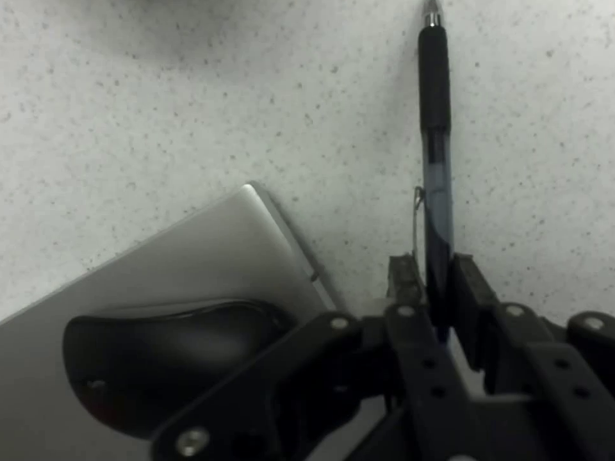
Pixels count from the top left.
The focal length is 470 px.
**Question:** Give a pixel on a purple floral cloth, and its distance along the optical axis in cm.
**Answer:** I don't see the purple floral cloth anywhere in the frame.

**Question:** Estimate the distance between the camera and the spot at pixel (305, 93). Use cm.
**Answer:** Its depth is about 20.6 centimeters.

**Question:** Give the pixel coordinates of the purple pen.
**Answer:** This photo doesn't show any purple pen.

**Question:** the depth at the spot at pixel (401, 378) in cm?
**Answer:** About 9.3 centimeters from the camera.

**Question:** How far is the pen at (437, 169) from the spot at pixel (275, 28) in cm?
**Answer:** It comes to 9.3 centimeters.

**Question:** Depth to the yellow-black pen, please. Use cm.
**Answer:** I can't spot any yellow-black pen.

